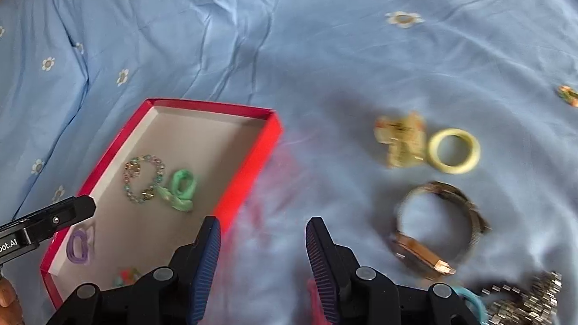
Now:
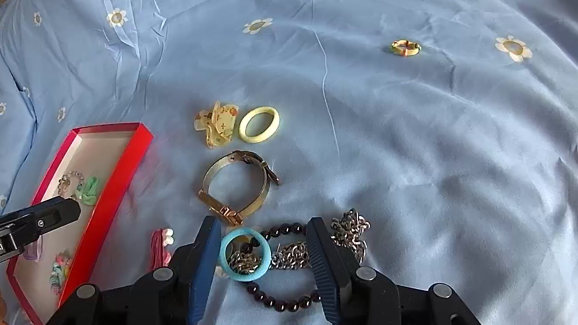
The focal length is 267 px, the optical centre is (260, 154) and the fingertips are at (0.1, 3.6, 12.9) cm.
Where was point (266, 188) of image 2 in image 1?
[475, 235]
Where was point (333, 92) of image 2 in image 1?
[533, 133]
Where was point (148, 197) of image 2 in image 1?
[287, 220]
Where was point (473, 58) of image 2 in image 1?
out of view
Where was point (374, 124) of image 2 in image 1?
[566, 180]
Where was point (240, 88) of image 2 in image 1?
[420, 97]
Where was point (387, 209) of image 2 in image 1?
[571, 272]
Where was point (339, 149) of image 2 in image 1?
[539, 202]
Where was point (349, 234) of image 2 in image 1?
[546, 296]
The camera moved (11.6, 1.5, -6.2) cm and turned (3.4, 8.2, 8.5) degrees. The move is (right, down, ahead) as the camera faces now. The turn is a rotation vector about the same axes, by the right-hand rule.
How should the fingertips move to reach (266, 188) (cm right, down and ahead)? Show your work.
Match in image 1: (475, 235)
Lens distortion: too large to triangulate
Depth by eye ≈ 19.5 cm
Right of the camera = (x - centre x) × depth / focal length = (266 - 260) × 19.5 / 267 = 0.4 cm
Down from the camera = (y - centre y) × depth / focal length = (188 - 154) × 19.5 / 267 = 2.5 cm
From the fingertips = (right, down, depth) - fingertips = (0.4, 2.5, 19.5) - (0.1, 3.6, 12.9) = (0.3, -1.1, 6.6) cm
Between the fingers? no
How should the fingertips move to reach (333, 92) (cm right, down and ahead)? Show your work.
Match in image 1: (533, 133)
Lens distortion: too large to triangulate
Depth by eye ≈ 20.7 cm
Right of the camera ≈ 5.9 cm
Down from the camera ≈ -5.0 cm
From the fingertips = (right, down, depth) - fingertips = (5.9, -5.0, 20.7) - (0.1, 3.6, 12.9) = (5.8, -8.6, 7.8) cm
Between the fingers? no
